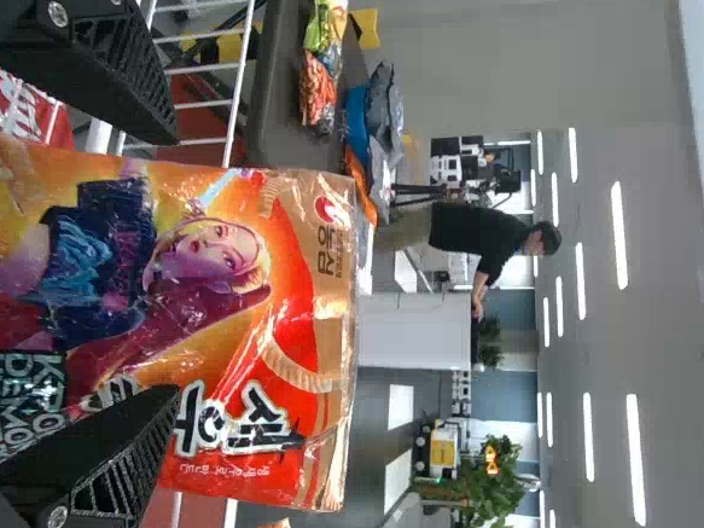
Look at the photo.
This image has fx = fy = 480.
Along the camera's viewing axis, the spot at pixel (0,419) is 18.1 centimeters out.
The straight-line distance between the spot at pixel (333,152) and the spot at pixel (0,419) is 119.3 centimeters.
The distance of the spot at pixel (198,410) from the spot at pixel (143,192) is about 9.4 centimeters.
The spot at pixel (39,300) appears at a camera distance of 18.8 centimeters.
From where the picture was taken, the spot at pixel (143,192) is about 20.4 centimeters away.
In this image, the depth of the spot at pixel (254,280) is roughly 21.5 centimeters.
